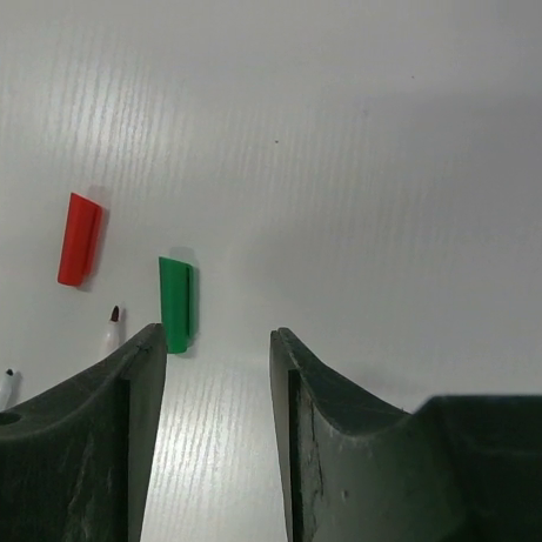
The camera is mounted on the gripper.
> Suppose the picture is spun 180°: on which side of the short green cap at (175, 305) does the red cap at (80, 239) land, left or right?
right
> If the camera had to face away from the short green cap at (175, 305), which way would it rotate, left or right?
right
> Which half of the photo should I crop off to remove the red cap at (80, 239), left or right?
left
